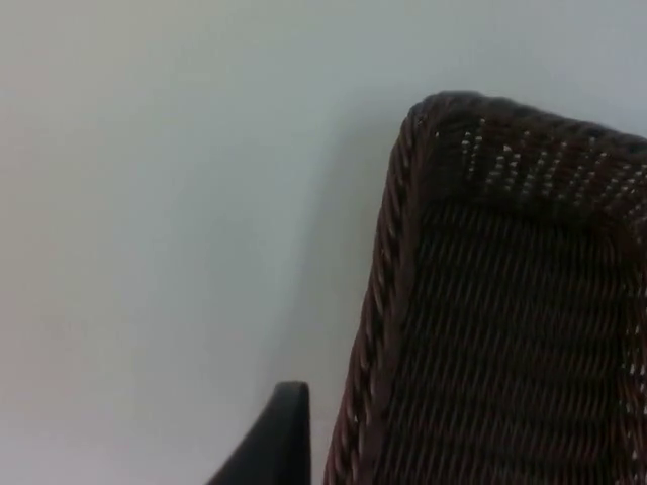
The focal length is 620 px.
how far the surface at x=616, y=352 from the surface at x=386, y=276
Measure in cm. As the crow flies, the surface at x=616, y=352 to the surface at x=386, y=276 is 16.1 cm.
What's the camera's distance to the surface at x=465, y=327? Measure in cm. The camera sees the surface at x=465, y=327 at a depth of 35.2 cm.
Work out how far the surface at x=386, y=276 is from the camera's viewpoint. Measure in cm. From where the picture was taken, the surface at x=386, y=276 is about 29.5 cm away.
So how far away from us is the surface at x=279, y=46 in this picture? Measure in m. The distance from the camera to the surface at x=279, y=46 is 0.396 m.
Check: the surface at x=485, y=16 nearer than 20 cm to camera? No.
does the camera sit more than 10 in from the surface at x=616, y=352 Yes.
